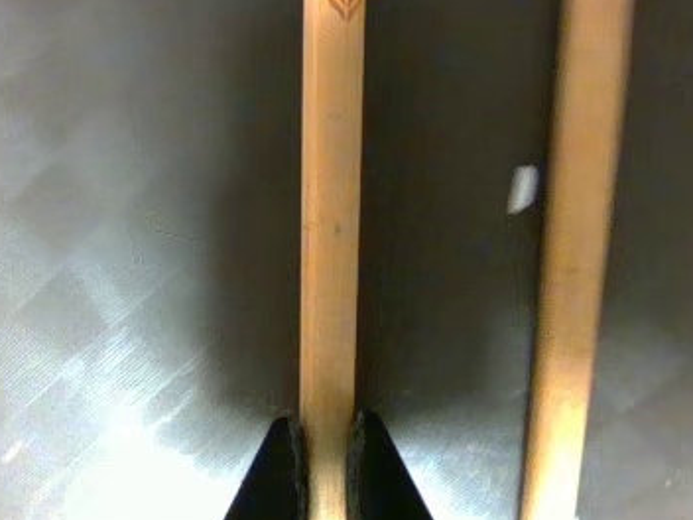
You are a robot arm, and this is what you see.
Find out if pixel (83, 377) is farther than 20 cm from the camera
Return a boolean. false
distance from camera to pixel (382, 331)? [centimeters] Pixel (382, 331) appears at a camera distance of 9.8 cm.
quick q: pixel (359, 227) under 15 cm from the cam? Return a boolean. true
Guess how far pixel (207, 176) is from the lens. [centimeters] The estimated depth of pixel (207, 176) from the camera is 9.4 cm.
If you stretched a string from pixel (522, 215) straight to pixel (83, 377), how long would it be? [centimeters] The actual distance between pixel (522, 215) and pixel (83, 377) is close to 7.3 cm.
How far is pixel (207, 176) to pixel (382, 331)? [centimeters] As the crow flies, pixel (207, 176) to pixel (382, 331) is 3.5 cm.
How far do you reckon pixel (359, 227) is from pixel (213, 389)? [centimeters] Measured in 3D, the distance from pixel (359, 227) to pixel (213, 389) is 3.5 cm.
